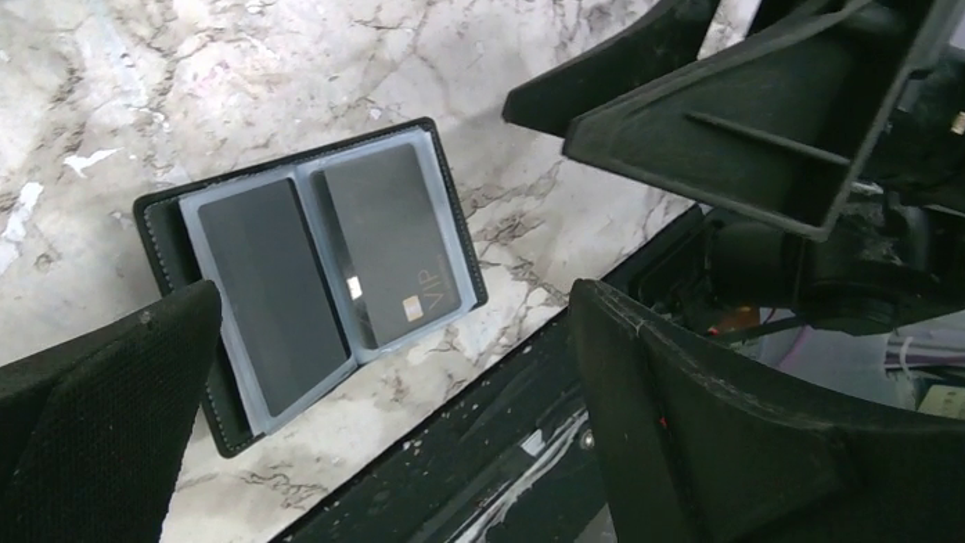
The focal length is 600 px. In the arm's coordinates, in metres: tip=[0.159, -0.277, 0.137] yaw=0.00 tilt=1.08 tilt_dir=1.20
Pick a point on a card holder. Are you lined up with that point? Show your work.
Card holder: pixel (159, 209)
Going straight down, the gripper lands at: (256, 286)
Offset right in the picture ~ -0.036 m
Offset up in the picture ~ 0.027 m
Picture right, in the arm's axes = (cos(yaw), sin(yaw)) = (cos(0.00), sin(0.00)) = (1.000, 0.000)
Picture up, in the arm's axes = (-sin(yaw), cos(yaw)) = (0.000, 1.000)
Move = offset right * picture right + offset up * picture up = -0.036 * (1.000, 0.000) + 0.027 * (0.000, 1.000) = (-0.036, 0.027) m
New position = tip + move = (0.159, -0.277) + (-0.036, 0.027) = (0.123, -0.250) m
Length of the move = sqrt((-0.036)**2 + 0.027**2) = 0.045 m
Lined up (within 0.02 m)? 0.045 >= 0.02, so no
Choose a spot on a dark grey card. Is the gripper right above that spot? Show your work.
Dark grey card: pixel (252, 223)
Going straight down, the gripper lands at: (256, 286)
Offset right in the picture ~ -0.001 m
Offset up in the picture ~ 0.024 m
Picture right, in the arm's axes = (cos(yaw), sin(yaw)) = (cos(0.00), sin(0.00)) = (1.000, 0.000)
Picture up, in the arm's axes = (-sin(yaw), cos(yaw)) = (0.000, 1.000)
Move = offset right * picture right + offset up * picture up = -0.001 * (1.000, 0.000) + 0.024 * (0.000, 1.000) = (-0.001, 0.024) m
New position = tip + move = (0.159, -0.277) + (-0.001, 0.024) = (0.158, -0.253) m
Length of the move = sqrt((-0.001)**2 + 0.024**2) = 0.024 m
Lined up (within 0.02 m)? 0.024 >= 0.02, so no
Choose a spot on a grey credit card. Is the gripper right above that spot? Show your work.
Grey credit card: pixel (371, 189)
Going straight down, the gripper lands at: (256, 286)
Offset right in the picture ~ 0.059 m
Offset up in the picture ~ 0.044 m
Picture right, in the arm's axes = (cos(yaw), sin(yaw)) = (cos(0.00), sin(0.00)) = (1.000, 0.000)
Picture up, in the arm's axes = (-sin(yaw), cos(yaw)) = (0.000, 1.000)
Move = offset right * picture right + offset up * picture up = 0.059 * (1.000, 0.000) + 0.044 * (0.000, 1.000) = (0.059, 0.044) m
New position = tip + move = (0.159, -0.277) + (0.059, 0.044) = (0.218, -0.233) m
Length of the move = sqrt(0.059**2 + 0.044**2) = 0.074 m
Lined up (within 0.02 m)? 0.074 >= 0.02, so no
